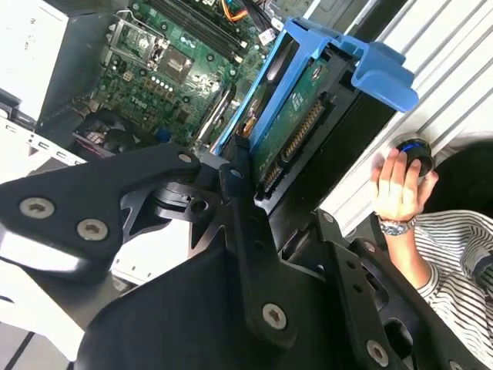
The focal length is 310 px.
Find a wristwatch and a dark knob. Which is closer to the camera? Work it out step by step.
Wristwatch: pixel (390, 227), depth ≈ 58.8 cm
Dark knob: pixel (417, 148), depth ≈ 49.4 cm
Compare the depths: 49.4 < 58.8
Closer: dark knob
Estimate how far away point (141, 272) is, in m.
0.72
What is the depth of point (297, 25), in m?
0.16
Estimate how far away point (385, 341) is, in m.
0.07
